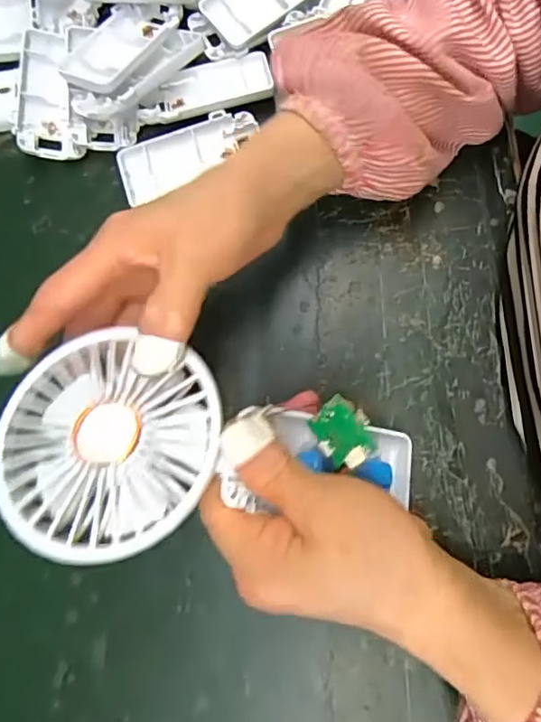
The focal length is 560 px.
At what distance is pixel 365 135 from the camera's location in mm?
256

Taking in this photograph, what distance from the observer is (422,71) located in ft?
0.810

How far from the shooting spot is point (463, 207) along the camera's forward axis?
347mm

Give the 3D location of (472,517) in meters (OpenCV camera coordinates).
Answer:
(0.118, 0.082, 0.338)

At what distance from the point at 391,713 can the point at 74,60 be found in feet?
1.397

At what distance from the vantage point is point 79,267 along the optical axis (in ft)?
0.843

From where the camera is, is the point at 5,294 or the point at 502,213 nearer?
the point at 502,213

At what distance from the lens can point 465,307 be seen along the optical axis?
1.125 ft

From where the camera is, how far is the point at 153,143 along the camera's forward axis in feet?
1.192

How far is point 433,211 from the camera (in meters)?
0.350

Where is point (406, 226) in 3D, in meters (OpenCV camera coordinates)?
(0.091, -0.092, 0.350)

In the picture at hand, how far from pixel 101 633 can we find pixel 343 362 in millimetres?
188

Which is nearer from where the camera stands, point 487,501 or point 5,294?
point 487,501

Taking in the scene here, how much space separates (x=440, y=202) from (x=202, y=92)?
0.189 m

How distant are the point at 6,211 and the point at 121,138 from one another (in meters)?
0.089

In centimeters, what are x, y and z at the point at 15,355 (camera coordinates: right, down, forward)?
(-10.9, -0.9, 27.0)

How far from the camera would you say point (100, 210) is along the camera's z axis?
375 mm

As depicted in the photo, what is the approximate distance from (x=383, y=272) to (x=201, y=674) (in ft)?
0.778

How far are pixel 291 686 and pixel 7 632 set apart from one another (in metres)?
0.152

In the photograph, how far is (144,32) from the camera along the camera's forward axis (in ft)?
1.222
